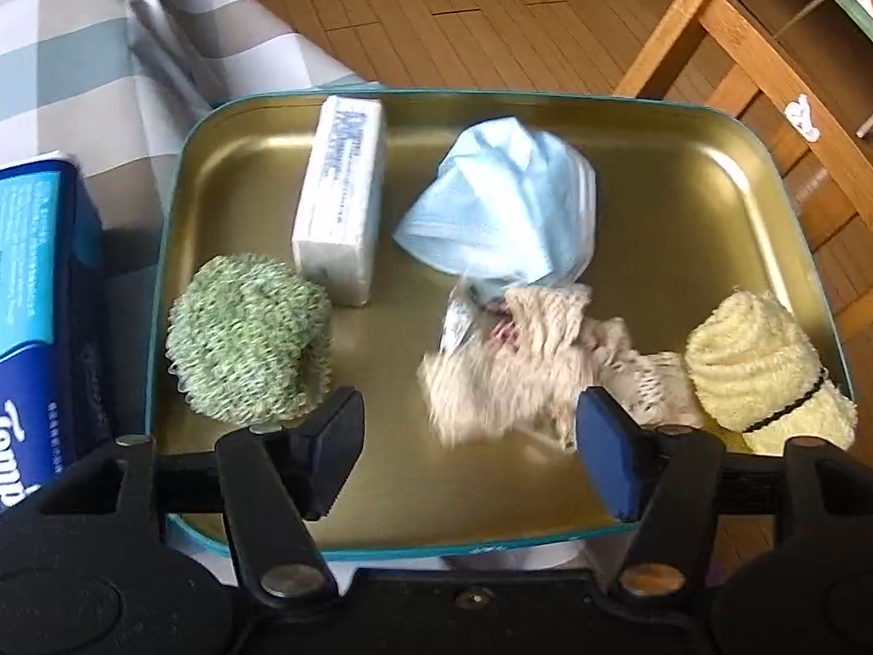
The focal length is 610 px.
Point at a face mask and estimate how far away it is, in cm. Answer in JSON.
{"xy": [511, 209], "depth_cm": 25.0}
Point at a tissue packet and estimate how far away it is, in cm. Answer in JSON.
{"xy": [339, 200], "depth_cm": 22.5}
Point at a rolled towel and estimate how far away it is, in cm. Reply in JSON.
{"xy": [763, 364], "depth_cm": 21.7}
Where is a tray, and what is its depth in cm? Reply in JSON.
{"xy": [739, 152], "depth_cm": 31.9}
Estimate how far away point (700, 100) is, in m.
1.017
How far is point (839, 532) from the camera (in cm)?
6.1
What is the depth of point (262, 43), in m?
0.448
